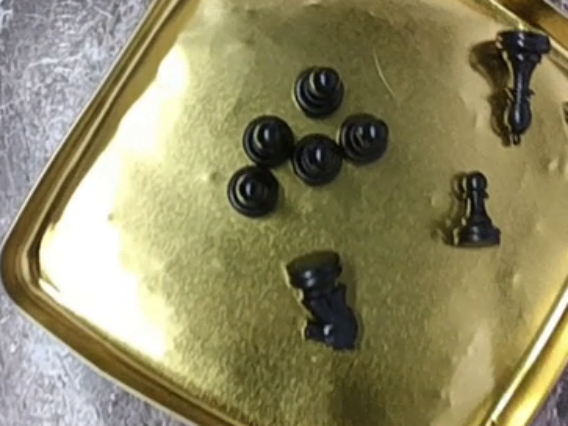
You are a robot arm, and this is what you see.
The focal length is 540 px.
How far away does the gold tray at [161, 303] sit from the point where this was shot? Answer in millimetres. 165 millimetres
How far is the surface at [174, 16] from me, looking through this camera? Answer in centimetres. 16.6 centimetres
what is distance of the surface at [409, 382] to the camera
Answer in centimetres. 16.8 centimetres
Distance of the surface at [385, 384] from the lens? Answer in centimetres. 16.8 centimetres
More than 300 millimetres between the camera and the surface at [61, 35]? no
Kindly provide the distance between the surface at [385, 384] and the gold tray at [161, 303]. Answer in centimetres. 7.7 centimetres
